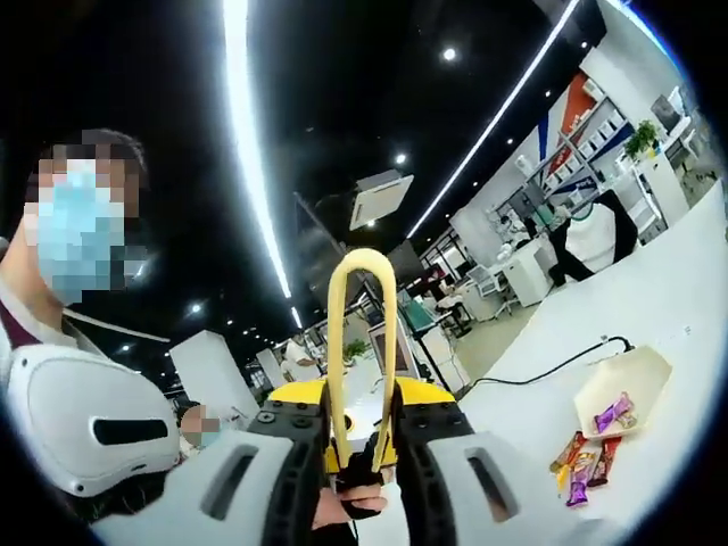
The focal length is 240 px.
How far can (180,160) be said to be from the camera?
152.5 cm

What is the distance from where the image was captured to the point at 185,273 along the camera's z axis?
2.777 meters

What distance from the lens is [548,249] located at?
2990 mm

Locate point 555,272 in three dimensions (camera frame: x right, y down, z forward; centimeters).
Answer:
(286.1, 1.7, 265.3)

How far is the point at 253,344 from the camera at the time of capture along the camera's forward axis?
5262 millimetres

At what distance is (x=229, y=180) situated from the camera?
205.2 cm

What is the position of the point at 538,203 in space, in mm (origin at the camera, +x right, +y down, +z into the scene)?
(2868, -1101, 2961)

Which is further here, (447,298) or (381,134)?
(447,298)

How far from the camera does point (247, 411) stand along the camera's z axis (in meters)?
3.745

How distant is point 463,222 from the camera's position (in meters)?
5.383

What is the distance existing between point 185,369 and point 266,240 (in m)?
3.397

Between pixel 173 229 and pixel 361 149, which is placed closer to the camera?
pixel 173 229

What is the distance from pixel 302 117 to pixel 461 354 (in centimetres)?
362.9

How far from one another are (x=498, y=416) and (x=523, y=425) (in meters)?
0.102

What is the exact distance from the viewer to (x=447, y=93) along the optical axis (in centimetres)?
227.7

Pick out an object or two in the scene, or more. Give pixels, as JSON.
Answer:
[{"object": "white bench", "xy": [638, 307]}, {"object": "tray", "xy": [626, 393]}]

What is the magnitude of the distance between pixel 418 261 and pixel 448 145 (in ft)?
8.273

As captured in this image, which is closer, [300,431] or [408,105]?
[300,431]
